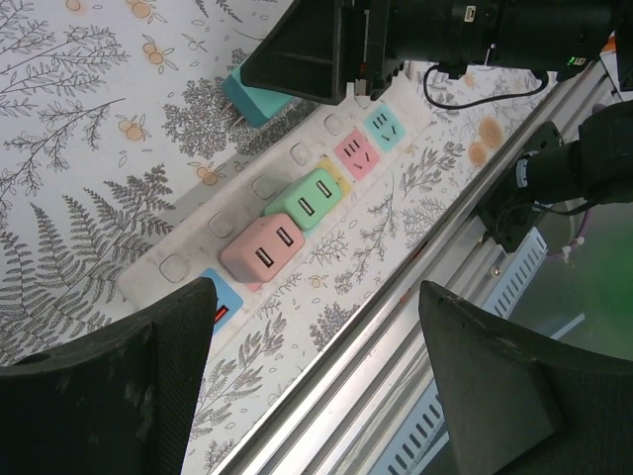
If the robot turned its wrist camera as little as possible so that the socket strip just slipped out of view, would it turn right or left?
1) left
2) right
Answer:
2
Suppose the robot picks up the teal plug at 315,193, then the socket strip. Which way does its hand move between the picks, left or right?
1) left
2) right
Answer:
1
